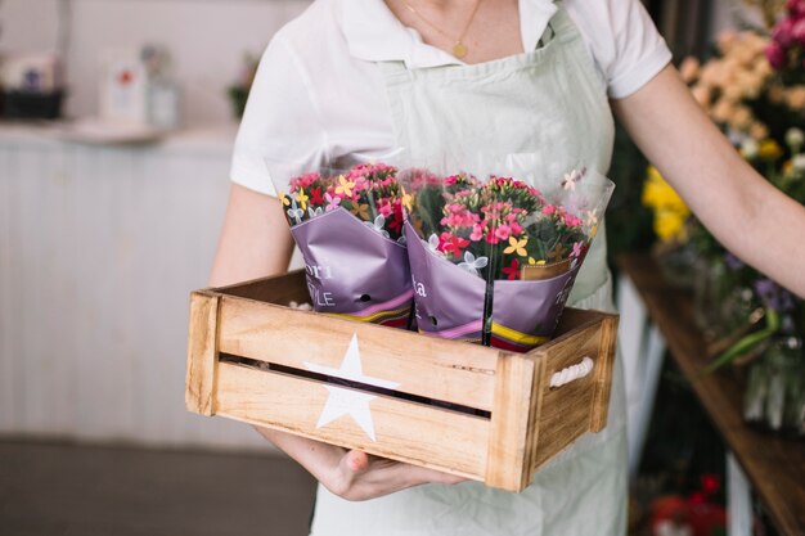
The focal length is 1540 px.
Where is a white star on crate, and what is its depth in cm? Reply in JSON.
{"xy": [347, 393], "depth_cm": 152.1}
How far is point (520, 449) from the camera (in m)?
1.430
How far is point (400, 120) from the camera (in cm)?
174.4
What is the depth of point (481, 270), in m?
1.472
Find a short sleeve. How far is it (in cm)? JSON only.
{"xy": [277, 121], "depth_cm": 173.0}
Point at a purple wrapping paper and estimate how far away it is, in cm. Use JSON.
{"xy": [466, 298], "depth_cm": 148.4}
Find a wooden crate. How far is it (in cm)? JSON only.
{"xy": [394, 383], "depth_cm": 149.5}
